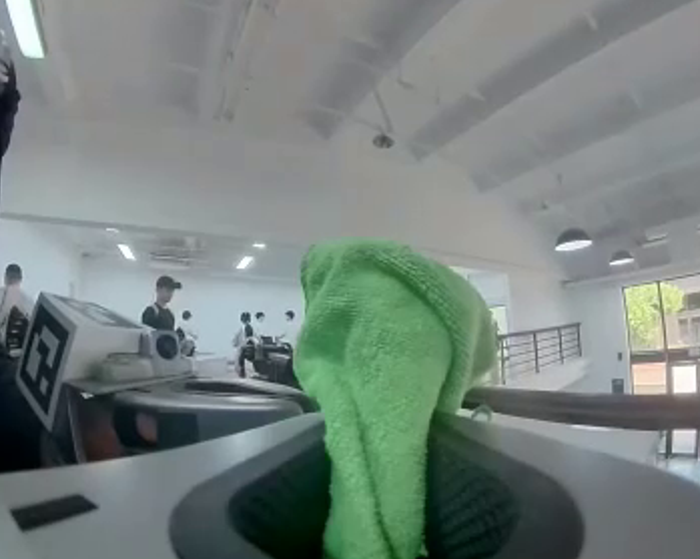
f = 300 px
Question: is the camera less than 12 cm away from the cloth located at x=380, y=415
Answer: yes

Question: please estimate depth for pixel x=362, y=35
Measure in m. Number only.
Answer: 2.063

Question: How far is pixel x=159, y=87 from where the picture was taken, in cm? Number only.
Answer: 230.3

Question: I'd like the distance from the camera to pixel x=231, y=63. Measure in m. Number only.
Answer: 2.104

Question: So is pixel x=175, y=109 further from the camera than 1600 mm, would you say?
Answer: yes

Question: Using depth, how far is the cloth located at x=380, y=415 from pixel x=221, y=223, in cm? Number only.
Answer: 301.8

